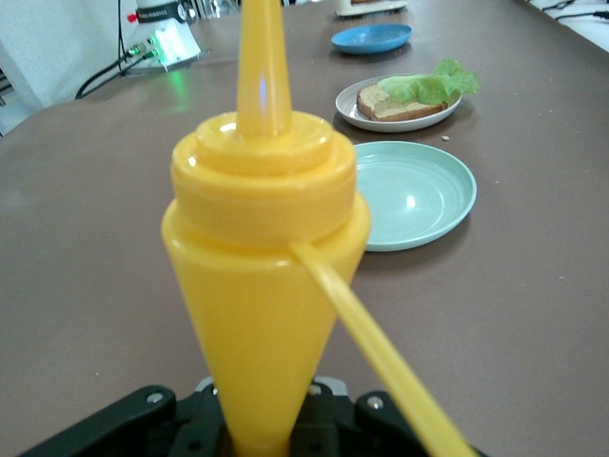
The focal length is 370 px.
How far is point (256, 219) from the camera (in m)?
0.063
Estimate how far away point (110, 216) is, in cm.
49.1
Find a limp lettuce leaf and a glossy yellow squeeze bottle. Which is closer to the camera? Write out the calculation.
Limp lettuce leaf: at (428, 89), depth ≈ 55.7 cm
Glossy yellow squeeze bottle: at (263, 173), depth ≈ 6.5 cm
Comparison: 6.5 < 55.7
Closer to the camera: glossy yellow squeeze bottle
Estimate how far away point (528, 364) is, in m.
0.259
